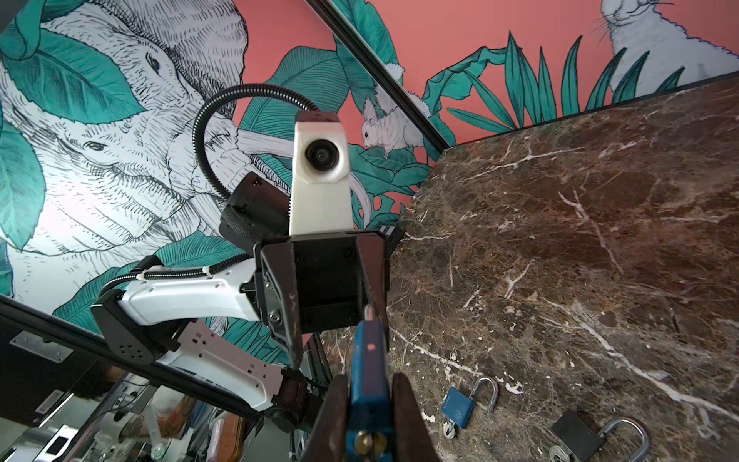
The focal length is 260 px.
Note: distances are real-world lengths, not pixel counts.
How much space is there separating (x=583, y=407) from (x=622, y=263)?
162 mm

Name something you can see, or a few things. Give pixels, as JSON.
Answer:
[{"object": "ribbed black conduit", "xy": [256, 89]}]

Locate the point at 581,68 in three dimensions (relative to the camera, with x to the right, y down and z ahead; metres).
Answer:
(0.381, -0.286, 0.459)

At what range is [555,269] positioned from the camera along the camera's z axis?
36.2 centimetres

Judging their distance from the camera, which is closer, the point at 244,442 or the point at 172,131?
the point at 172,131

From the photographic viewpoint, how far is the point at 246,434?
0.818m

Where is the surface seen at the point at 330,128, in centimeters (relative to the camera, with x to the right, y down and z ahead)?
(-2.2, -6.4, 16.0)

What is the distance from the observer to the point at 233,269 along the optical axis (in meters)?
0.332

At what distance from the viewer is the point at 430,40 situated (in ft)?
2.020

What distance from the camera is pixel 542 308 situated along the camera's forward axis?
346mm

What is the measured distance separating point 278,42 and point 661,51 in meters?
0.783

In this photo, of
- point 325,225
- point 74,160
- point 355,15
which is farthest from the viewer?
point 355,15

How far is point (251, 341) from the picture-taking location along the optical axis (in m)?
0.795

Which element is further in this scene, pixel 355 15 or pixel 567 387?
pixel 355 15

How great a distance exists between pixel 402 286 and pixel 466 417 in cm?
30.7

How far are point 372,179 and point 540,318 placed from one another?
0.618 metres

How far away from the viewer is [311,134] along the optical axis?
159 mm

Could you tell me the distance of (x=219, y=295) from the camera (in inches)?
12.16
